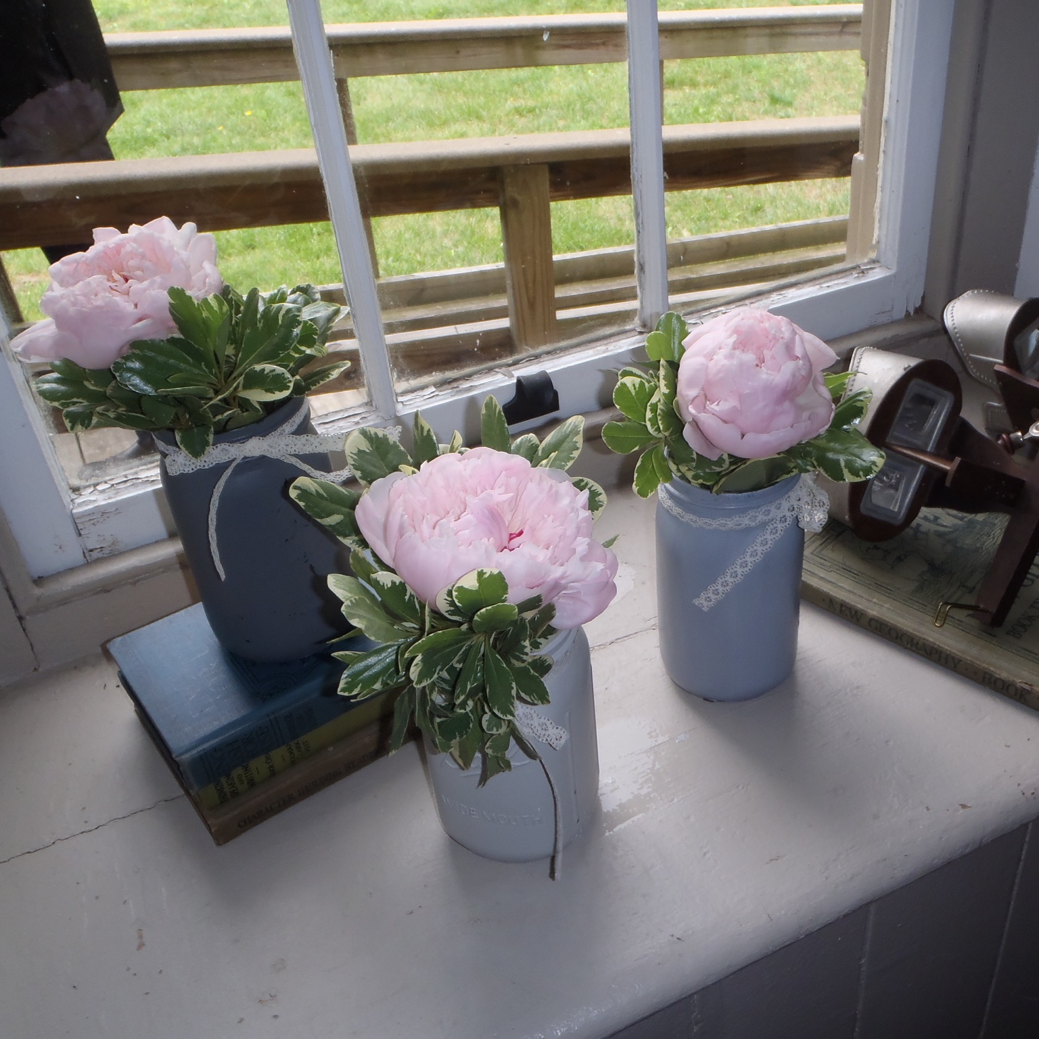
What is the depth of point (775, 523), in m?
0.597
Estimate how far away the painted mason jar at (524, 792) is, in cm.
56.5
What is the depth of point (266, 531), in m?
0.567
